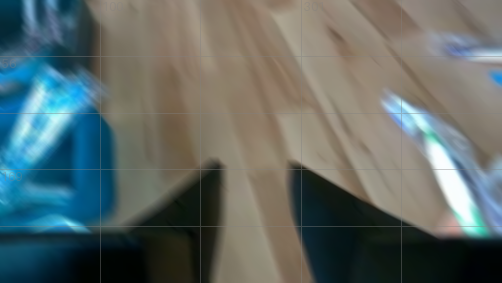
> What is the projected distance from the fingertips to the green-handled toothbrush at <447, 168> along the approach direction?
84 mm
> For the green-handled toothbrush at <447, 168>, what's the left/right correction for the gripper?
right: 148 mm
